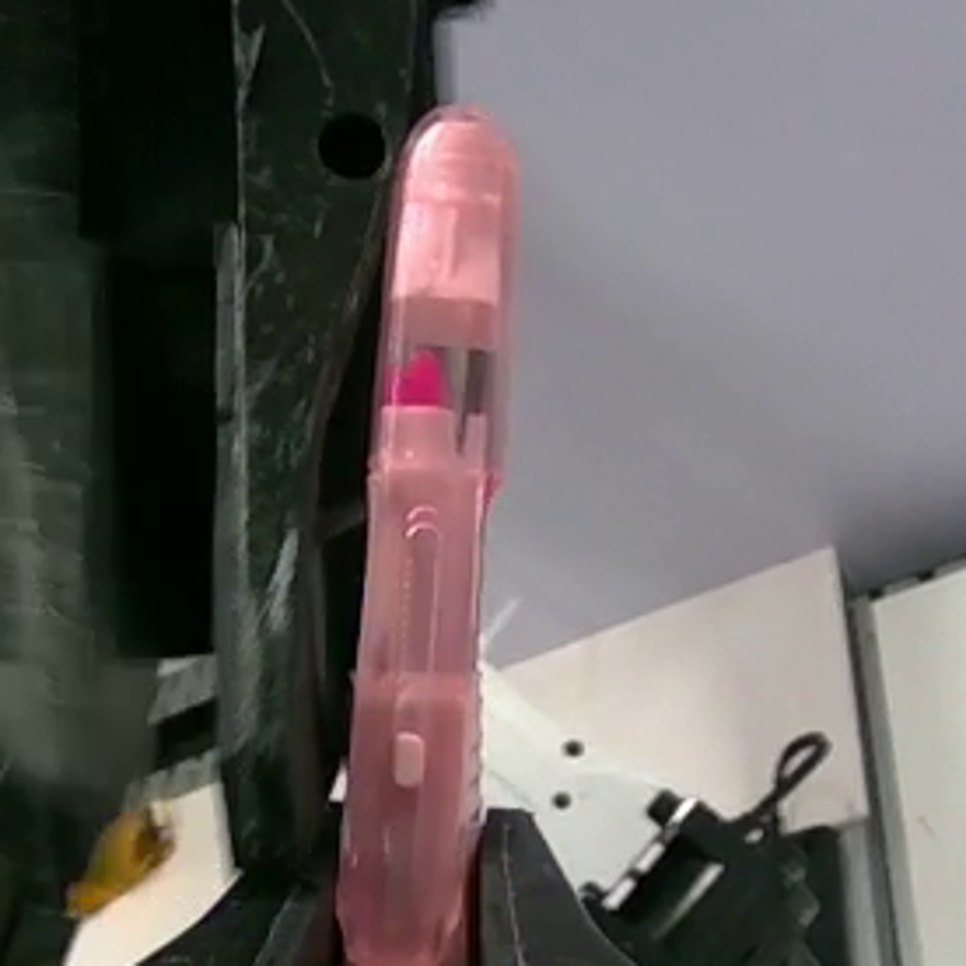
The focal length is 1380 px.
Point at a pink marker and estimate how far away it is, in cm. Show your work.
Location: (439, 537)
Edges: (357, 646), (476, 652)
Size in the image = √((476 − 357)² + (652 − 646)²) = 119 px
Physical size ≈ 1.1 cm
Distance from the camera = focal length × physical size ÷ size in the image = 1380 × 1.1 ÷ 119 = 12.8 cm
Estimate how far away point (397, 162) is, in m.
0.149
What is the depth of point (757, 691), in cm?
76.5
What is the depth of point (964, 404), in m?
0.717
